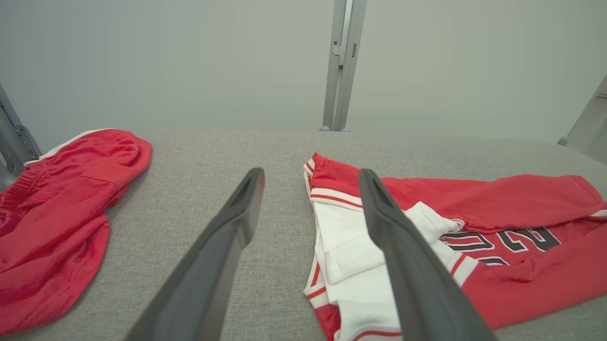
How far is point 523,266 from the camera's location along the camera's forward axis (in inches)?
8.54

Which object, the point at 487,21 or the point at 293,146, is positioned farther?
the point at 487,21

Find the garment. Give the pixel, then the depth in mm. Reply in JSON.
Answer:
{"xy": [502, 210], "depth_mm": 268}

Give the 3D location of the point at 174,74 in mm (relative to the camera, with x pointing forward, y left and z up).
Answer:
(679, 380, 283)

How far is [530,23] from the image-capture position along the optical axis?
645mm

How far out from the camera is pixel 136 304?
0.622ft

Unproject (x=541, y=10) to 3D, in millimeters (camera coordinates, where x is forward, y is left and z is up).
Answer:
(625, -694, 467)

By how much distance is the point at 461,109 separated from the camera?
791mm

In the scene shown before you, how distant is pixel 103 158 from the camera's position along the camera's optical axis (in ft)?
1.012

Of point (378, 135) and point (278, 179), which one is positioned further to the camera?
point (378, 135)

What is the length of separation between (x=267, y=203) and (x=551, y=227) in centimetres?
34.4

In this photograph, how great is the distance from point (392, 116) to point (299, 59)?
35.9cm

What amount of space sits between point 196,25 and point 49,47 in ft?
1.399

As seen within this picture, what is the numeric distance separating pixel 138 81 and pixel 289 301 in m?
0.777

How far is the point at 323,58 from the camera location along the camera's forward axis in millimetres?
681

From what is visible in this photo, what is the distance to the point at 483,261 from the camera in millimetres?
230

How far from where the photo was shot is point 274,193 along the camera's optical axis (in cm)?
29.7

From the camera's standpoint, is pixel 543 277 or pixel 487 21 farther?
pixel 487 21
